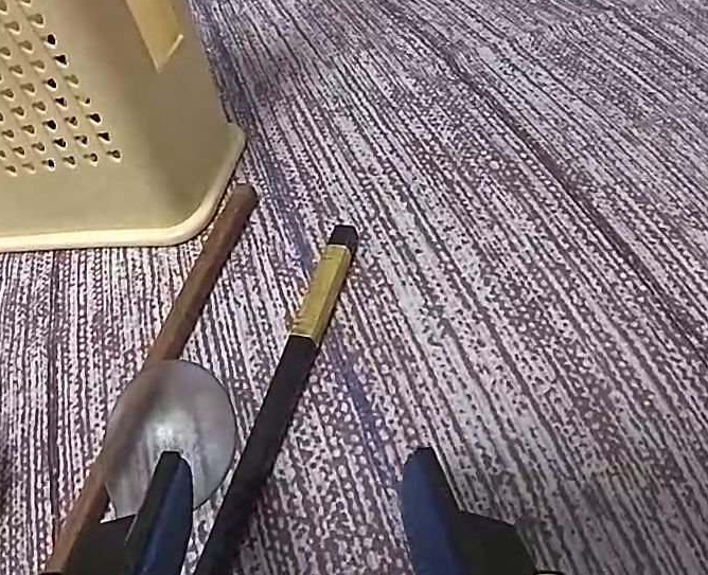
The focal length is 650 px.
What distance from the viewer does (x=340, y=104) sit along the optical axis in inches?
9.52

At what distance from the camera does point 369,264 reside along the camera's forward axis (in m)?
0.18

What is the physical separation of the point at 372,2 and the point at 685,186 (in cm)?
18.4

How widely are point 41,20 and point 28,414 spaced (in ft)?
0.37

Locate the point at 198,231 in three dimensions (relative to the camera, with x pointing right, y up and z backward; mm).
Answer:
(-50, 18, -208)

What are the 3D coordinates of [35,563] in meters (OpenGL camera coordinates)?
(-0.079, -0.070, -0.140)

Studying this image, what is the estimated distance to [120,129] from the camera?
0.18m

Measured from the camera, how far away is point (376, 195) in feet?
0.67

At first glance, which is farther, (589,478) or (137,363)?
(137,363)

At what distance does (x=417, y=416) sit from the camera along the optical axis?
150 millimetres

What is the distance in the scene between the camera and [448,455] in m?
0.14

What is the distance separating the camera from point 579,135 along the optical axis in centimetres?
20.4

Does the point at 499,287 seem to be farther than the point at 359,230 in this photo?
No

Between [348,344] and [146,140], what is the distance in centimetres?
8.5

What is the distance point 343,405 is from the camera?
0.16 meters

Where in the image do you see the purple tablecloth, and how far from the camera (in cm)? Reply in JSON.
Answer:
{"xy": [665, 252], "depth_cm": 16.6}

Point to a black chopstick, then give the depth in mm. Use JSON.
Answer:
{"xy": [282, 420], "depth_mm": 154}

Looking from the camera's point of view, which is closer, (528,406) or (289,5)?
(528,406)

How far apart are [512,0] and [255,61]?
12.2cm
